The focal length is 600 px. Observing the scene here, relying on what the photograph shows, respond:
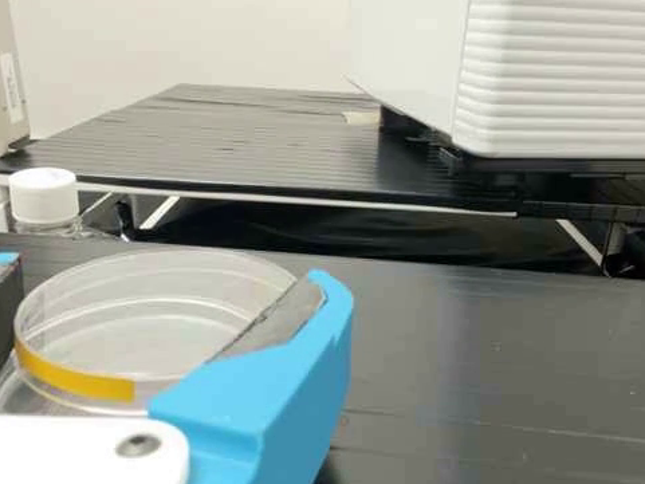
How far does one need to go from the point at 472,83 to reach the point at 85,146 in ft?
1.218

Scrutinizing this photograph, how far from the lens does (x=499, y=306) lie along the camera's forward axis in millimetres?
289

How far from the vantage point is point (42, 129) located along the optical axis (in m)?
1.351

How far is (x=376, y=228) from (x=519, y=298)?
62.4 centimetres

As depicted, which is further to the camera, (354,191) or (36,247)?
(354,191)

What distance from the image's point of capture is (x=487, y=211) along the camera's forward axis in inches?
18.85

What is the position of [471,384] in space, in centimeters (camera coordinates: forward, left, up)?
(22.9, -5.6, -5.4)

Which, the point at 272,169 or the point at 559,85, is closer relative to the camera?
the point at 559,85

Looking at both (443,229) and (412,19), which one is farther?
(443,229)

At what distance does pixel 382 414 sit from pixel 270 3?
115.1 cm

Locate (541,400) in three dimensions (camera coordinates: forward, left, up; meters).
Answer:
(0.221, -0.079, -0.057)

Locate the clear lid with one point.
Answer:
[157, 292]

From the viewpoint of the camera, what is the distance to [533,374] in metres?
0.235

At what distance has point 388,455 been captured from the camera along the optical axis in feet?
0.629

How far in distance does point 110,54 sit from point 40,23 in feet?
0.498

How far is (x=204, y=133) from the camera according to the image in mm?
663

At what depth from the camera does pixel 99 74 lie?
1300 millimetres

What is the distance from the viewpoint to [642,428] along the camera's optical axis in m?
0.208
